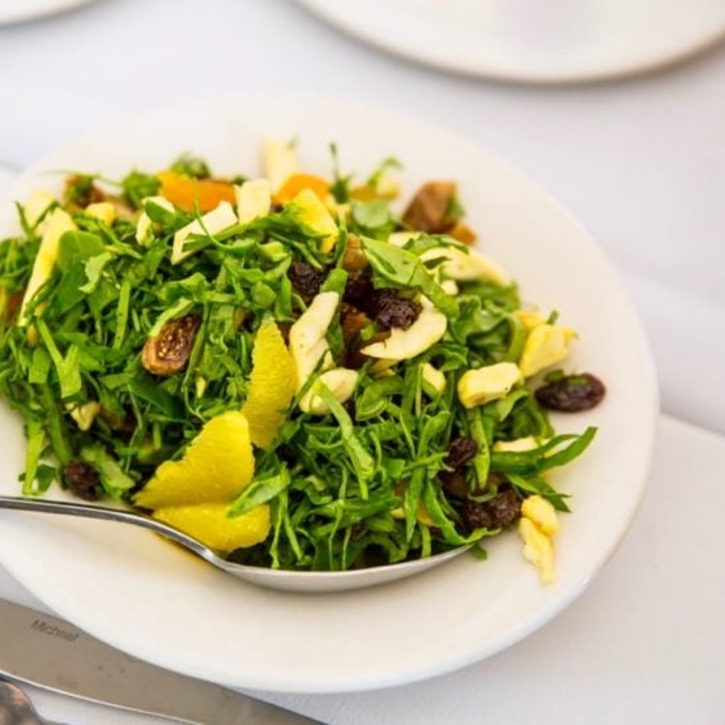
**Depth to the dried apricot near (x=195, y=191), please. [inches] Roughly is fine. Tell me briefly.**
The dried apricot near (x=195, y=191) sits about 18 inches away.

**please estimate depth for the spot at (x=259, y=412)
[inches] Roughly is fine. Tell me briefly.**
The depth is 16 inches.

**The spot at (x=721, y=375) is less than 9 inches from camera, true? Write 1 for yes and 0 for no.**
0

